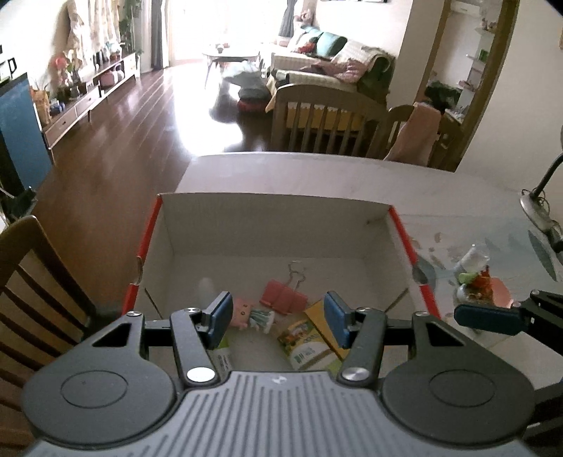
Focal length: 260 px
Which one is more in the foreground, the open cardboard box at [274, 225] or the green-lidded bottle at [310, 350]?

The green-lidded bottle is nearer the lens.

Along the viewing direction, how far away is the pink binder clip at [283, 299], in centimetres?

That's 30.3 centimetres.

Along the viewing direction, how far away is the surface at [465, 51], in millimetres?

Somewhere near 2617 millimetres.

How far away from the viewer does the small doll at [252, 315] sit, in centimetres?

The depth is 27.8 centimetres.

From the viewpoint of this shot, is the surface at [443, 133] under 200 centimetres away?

Yes

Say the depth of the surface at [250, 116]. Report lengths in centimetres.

That's 235.7 centimetres.

